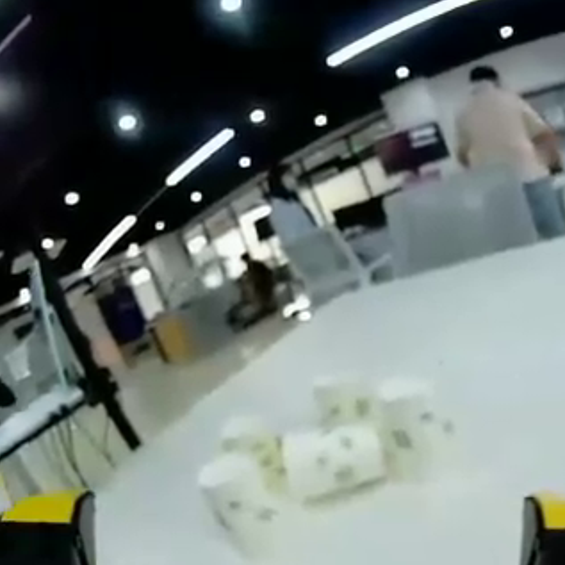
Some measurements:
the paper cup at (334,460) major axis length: 83 mm.
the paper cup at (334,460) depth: 306 mm.
